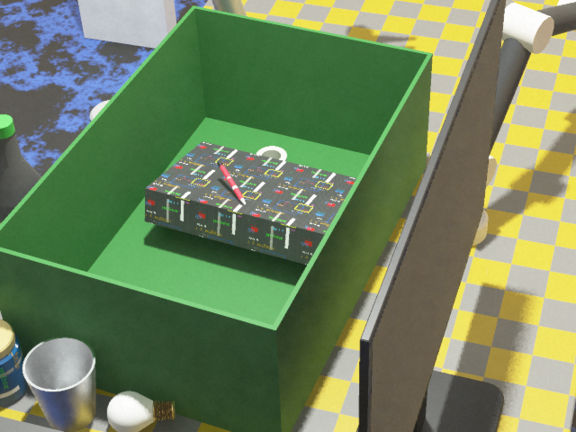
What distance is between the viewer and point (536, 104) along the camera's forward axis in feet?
6.517

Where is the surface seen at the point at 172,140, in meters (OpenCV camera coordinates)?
(-0.189, -0.123, 1.881)

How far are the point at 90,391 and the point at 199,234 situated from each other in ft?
1.064

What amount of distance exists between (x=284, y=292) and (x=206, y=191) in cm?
19.0

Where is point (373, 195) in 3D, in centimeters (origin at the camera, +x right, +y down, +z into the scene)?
(11.9, -2.8, 159.5)

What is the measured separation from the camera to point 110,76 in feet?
10.510

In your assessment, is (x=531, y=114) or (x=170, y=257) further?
(x=531, y=114)

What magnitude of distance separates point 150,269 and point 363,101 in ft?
1.417

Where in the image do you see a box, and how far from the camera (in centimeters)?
[268, 193], 170.4 centimeters

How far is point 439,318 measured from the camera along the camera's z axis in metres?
1.333

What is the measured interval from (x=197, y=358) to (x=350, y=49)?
59.9cm

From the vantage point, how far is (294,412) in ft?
4.845

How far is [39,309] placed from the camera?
1.479m

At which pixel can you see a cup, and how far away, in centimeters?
[62,372], 151.2 centimeters

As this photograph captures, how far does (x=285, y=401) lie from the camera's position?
1426 mm

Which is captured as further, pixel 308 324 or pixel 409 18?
pixel 409 18

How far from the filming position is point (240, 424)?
1.466 meters

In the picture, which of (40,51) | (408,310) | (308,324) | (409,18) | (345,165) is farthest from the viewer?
(40,51)

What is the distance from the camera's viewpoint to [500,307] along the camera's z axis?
1633 mm
